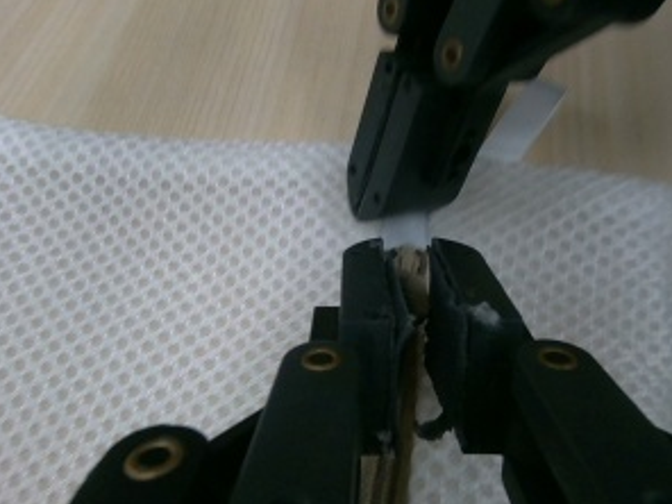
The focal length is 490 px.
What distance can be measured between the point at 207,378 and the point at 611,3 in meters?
0.106

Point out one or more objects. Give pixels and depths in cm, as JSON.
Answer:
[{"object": "narrow white strip", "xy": [523, 121], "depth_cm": 13.4}]

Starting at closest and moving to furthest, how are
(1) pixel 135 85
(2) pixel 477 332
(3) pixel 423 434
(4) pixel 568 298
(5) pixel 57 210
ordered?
1. (2) pixel 477 332
2. (3) pixel 423 434
3. (4) pixel 568 298
4. (5) pixel 57 210
5. (1) pixel 135 85

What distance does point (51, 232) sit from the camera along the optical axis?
0.432 ft

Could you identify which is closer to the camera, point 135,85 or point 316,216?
point 316,216

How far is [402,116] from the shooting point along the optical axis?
0.099 m

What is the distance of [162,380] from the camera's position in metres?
0.116

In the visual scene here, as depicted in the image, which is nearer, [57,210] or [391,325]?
[391,325]

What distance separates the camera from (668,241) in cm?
11.7

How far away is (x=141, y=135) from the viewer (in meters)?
0.148

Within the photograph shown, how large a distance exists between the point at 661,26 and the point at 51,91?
20.1 cm

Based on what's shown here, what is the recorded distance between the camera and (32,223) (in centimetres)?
13.3

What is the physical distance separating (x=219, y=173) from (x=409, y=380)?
0.079m

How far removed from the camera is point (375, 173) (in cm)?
11.3

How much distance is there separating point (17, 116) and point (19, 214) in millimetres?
38

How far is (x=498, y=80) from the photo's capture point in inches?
3.50

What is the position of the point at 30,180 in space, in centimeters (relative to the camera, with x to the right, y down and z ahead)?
(-8.1, -1.9, 13.7)

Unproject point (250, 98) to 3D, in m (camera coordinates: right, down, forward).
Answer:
(-0.026, -0.047, 0.153)
